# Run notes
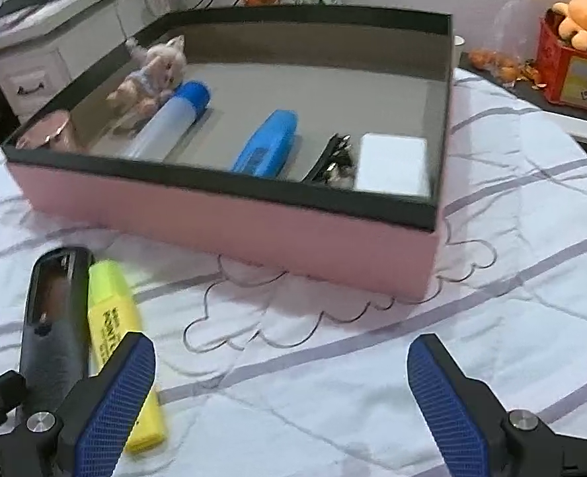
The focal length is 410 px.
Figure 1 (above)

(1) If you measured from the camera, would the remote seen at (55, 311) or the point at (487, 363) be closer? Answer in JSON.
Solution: {"estimate": "point at (487, 363)"}
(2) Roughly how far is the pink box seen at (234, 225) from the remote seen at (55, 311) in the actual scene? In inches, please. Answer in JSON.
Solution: {"estimate_in": 4.2}
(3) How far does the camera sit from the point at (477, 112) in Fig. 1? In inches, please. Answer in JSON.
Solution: {"estimate_in": 10.8}
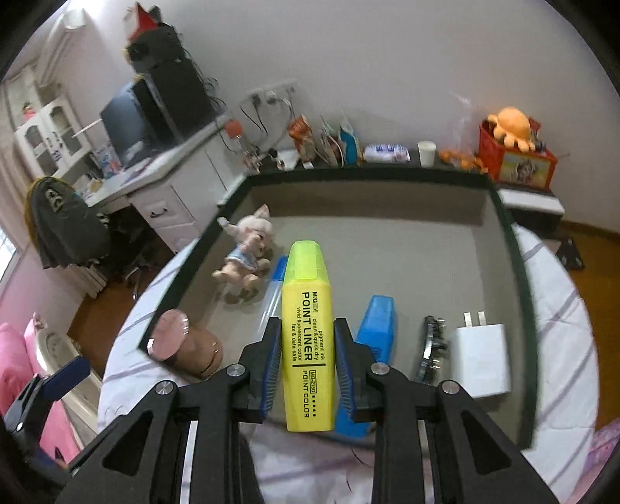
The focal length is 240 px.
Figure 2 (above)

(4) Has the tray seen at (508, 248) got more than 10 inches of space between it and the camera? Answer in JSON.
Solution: {"estimate": false}
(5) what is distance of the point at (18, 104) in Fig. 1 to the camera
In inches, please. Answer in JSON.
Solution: {"estimate_in": 35.7}
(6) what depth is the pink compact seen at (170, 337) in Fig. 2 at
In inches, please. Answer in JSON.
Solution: {"estimate_in": 6.1}
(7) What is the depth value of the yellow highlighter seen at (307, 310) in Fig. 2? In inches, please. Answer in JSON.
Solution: {"estimate_in": 4.6}
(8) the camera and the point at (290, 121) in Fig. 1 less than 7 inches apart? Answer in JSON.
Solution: {"estimate": false}
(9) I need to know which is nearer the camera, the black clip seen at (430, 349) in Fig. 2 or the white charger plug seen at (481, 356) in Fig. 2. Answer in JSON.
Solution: {"estimate": "white charger plug"}
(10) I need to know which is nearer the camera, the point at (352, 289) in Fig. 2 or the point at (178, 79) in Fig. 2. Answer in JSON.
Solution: {"estimate": "point at (352, 289) in Fig. 2"}
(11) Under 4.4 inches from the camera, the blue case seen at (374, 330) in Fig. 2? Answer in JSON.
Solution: {"estimate": false}
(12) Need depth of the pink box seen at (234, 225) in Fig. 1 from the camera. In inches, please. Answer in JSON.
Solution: {"estimate_in": 7.5}
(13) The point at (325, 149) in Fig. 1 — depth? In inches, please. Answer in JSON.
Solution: {"estimate_in": 9.3}
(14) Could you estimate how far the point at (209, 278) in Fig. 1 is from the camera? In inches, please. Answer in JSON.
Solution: {"estimate_in": 8.1}
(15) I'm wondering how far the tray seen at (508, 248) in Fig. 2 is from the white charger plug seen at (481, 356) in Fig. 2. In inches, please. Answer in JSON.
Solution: {"estimate_in": 3.4}
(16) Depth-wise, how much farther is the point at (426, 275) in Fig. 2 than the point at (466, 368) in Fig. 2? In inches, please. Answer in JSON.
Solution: {"estimate_in": 2.9}
